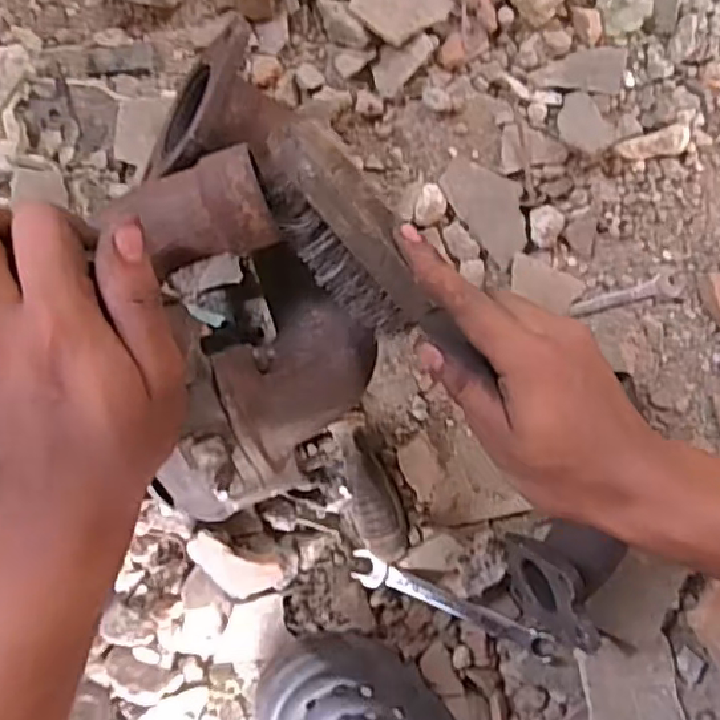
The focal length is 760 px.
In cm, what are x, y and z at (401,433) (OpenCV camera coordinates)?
(2.9, 4.8, 50.7)

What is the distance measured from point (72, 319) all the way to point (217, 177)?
0.363 feet

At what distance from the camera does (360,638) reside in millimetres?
521

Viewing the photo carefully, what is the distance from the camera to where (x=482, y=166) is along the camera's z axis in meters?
0.475

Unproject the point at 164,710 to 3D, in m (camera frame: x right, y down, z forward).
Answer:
(-0.134, 0.243, 0.554)

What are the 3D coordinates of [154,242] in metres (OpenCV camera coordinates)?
(-0.095, -0.056, 0.369)

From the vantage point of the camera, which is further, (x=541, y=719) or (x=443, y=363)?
(x=541, y=719)

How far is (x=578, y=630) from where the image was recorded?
1.428 feet

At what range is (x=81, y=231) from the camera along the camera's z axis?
299 mm

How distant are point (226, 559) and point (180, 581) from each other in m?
0.045

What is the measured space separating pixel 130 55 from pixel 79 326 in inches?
10.46

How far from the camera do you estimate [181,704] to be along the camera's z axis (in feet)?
1.812

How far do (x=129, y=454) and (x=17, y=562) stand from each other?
0.192 ft

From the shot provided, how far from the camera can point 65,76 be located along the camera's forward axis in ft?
1.583

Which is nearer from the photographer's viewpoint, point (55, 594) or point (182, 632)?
point (55, 594)

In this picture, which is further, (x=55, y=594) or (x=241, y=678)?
(x=241, y=678)

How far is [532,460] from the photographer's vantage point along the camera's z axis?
348mm

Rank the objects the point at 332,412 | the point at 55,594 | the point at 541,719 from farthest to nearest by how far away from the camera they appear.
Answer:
the point at 541,719 → the point at 332,412 → the point at 55,594

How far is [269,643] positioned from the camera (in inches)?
20.79

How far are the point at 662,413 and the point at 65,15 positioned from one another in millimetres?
458

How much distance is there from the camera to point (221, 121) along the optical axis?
401 millimetres

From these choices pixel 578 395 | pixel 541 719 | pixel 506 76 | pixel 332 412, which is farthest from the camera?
pixel 541 719

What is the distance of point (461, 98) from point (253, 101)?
0.132 meters
